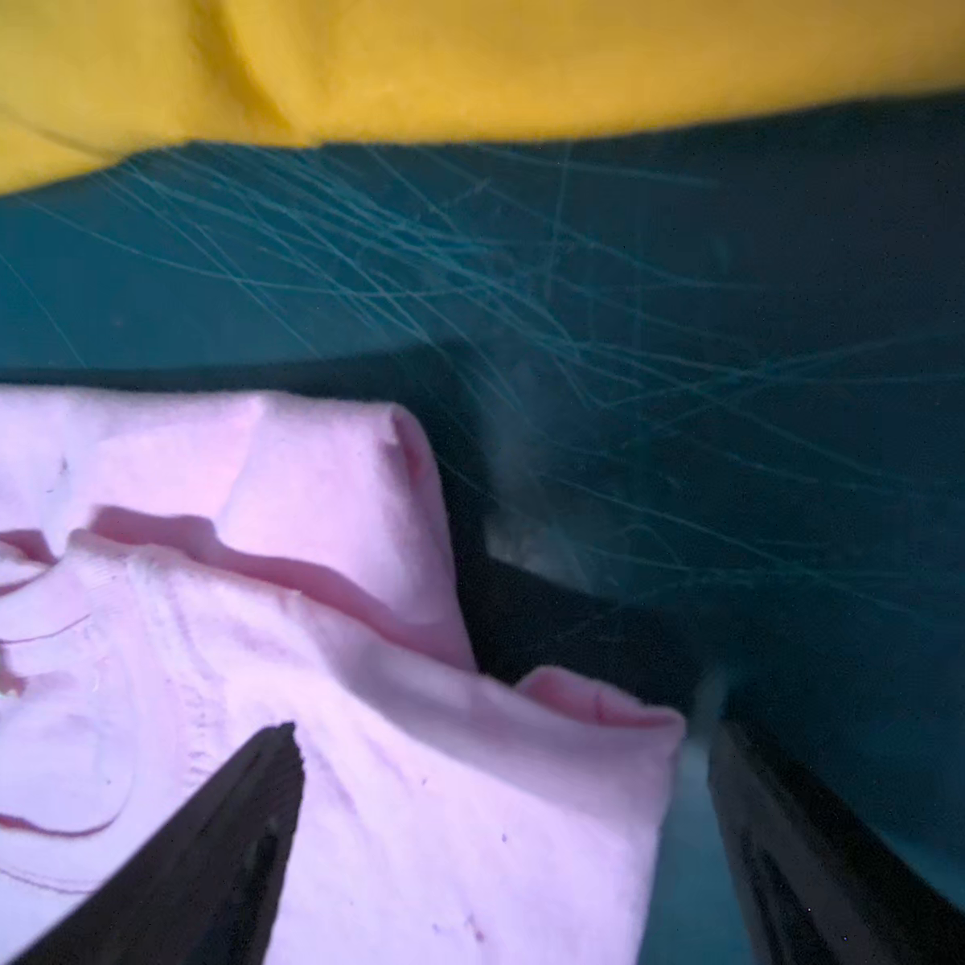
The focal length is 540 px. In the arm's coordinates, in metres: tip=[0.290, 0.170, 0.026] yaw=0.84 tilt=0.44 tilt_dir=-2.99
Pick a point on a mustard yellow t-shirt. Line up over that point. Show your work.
Mustard yellow t-shirt: at (26, 88)
Spot straight below the gripper: (495, 777)
Offset right in the picture ≈ -0.096 m
Offset up in the picture ≈ 0.114 m
Picture right, in the arm's axes = (cos(yaw), sin(yaw)) = (cos(0.84), sin(0.84)) = (0.667, 0.745)
Picture up, in the arm's axes = (-sin(yaw), cos(yaw)) = (-0.745, 0.667)
Move = offset right * picture right + offset up * picture up = -0.096 * (0.667, 0.745) + 0.114 * (-0.745, 0.667) = (-0.149, 0.005) m
Goal = tip + move = (0.290, 0.170) + (-0.149, 0.005) = (0.141, 0.175) m
Distance to move = sqrt((-0.149)^2 + 0.005^2) = 0.149 m
Lined up already (within 0.02 m)? 0.149 >= 0.02, so no
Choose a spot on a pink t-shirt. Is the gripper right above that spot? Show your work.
Pink t-shirt: at (193, 557)
Spot straight below the gripper: (495, 777)
Offset right in the picture ≈ -0.071 m
Offset up in the picture ≈ 0.028 m
Picture right, in the arm's axes = (cos(yaw), sin(yaw)) = (cos(0.84), sin(0.84)) = (0.667, 0.745)
Picture up, in the arm's axes = (-sin(yaw), cos(yaw)) = (-0.745, 0.667)
Move = offset right * picture right + offset up * picture up = -0.071 * (0.667, 0.745) + 0.028 * (-0.745, 0.667) = (-0.068, -0.034) m
Goal = tip + move = (0.290, 0.170) + (-0.068, -0.034) = (0.222, 0.136) m
Distance to move = sqrt((-0.068)^2 + (-0.034)^2) = 0.076 m
Lined up (within 0.02 m)? 0.076 >= 0.02, so no
